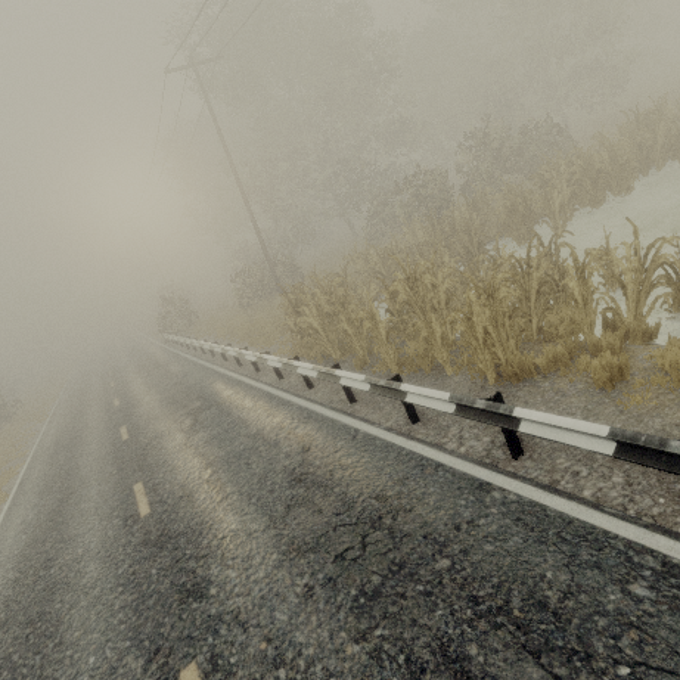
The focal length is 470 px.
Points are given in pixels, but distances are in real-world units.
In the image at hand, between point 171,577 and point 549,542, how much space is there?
181 inches

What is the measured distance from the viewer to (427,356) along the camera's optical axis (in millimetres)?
9486

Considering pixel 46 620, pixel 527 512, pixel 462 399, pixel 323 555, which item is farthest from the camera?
pixel 46 620

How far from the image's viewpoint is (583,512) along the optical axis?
13.8 ft

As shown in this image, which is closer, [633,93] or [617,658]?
[617,658]

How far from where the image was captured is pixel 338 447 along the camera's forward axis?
24.0 ft

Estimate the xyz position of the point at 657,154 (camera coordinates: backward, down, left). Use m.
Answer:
(-15.81, -5.83, -10.09)

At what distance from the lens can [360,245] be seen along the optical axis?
31138mm

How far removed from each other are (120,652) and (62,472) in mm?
9728

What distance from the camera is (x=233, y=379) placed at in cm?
1429

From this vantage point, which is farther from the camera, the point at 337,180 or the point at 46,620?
the point at 337,180

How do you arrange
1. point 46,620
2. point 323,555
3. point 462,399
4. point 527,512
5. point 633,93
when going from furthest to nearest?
point 633,93 → point 46,620 → point 462,399 → point 323,555 → point 527,512

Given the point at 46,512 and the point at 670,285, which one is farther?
the point at 46,512

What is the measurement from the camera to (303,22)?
93.3ft

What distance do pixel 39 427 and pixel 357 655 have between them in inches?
1028

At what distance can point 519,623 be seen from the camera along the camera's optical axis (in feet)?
11.2

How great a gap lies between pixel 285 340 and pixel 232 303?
64.9 feet

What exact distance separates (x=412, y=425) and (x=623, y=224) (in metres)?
10.5

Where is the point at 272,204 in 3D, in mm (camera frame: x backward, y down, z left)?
(-30440, -8347, 4303)

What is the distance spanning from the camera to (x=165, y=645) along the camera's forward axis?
472 centimetres

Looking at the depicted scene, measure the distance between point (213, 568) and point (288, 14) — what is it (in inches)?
1249

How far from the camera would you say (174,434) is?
11.5 meters
